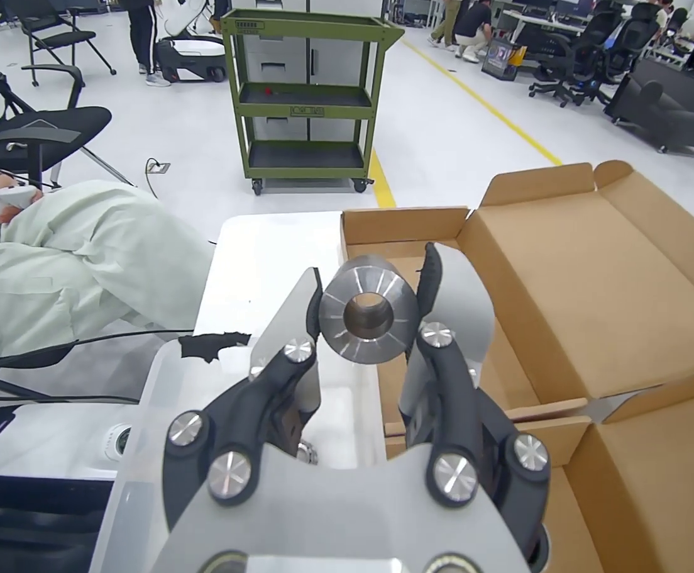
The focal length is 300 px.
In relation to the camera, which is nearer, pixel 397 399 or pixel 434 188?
pixel 397 399

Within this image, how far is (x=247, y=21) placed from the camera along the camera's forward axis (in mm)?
1036

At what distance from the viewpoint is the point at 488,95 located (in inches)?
114.38

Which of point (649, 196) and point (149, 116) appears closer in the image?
point (649, 196)

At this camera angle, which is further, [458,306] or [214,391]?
[214,391]

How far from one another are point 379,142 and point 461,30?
116.03 inches

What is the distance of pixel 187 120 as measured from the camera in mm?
2136

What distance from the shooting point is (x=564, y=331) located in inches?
12.65

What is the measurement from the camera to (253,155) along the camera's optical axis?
1.586m

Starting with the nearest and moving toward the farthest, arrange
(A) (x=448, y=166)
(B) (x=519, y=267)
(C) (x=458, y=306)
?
(C) (x=458, y=306) → (B) (x=519, y=267) → (A) (x=448, y=166)

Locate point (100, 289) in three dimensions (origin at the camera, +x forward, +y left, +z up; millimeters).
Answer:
(567, 465, -7)

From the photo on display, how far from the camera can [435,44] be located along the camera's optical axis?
3952 mm

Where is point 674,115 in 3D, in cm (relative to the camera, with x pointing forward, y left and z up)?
(214.3, -277.0, 143.7)

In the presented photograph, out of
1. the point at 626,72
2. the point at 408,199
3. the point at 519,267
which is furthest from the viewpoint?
the point at 626,72

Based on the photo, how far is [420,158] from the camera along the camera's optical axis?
1926 mm

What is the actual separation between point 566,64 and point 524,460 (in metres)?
4.249

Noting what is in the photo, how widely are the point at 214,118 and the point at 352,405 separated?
2509mm

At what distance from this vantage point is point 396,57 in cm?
354.6

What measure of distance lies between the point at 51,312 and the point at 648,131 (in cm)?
410.2

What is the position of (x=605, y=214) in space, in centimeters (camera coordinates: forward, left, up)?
(41.2, -38.3, 10.5)

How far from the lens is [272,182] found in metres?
1.683

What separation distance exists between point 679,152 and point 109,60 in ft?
19.169

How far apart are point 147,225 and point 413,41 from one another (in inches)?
199.11
